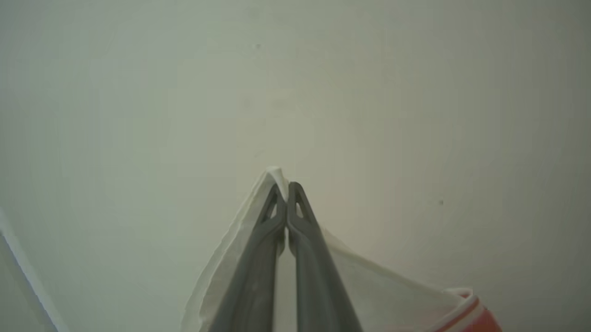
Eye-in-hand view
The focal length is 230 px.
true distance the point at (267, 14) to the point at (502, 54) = 13.9 in
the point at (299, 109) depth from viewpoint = 15.5 in
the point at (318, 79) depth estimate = 14.7 in
